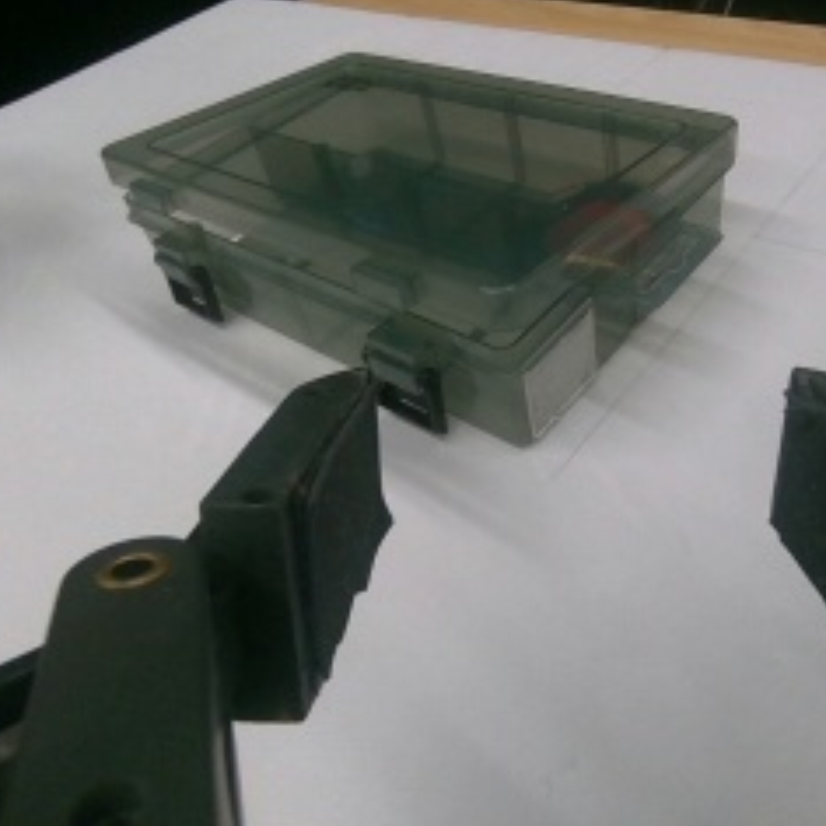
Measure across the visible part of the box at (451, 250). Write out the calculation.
True size ≈ 20.1 cm
Opposite edges: (127, 195), (672, 288)
Size in the image = √((672 - 127)² + (288 - 195)²) = 553 px
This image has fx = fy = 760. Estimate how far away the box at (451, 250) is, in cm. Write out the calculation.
Distance = focal length × true size / size in the image = 760 × 20.1 / 553 = 27.6 cm
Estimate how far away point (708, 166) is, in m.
0.249
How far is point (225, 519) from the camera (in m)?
0.071
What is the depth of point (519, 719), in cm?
17.2
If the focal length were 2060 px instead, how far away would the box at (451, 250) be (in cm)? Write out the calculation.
Distance = focal length × true size / size in the image = 2060 × 20.1 / 553 = 74.9 cm
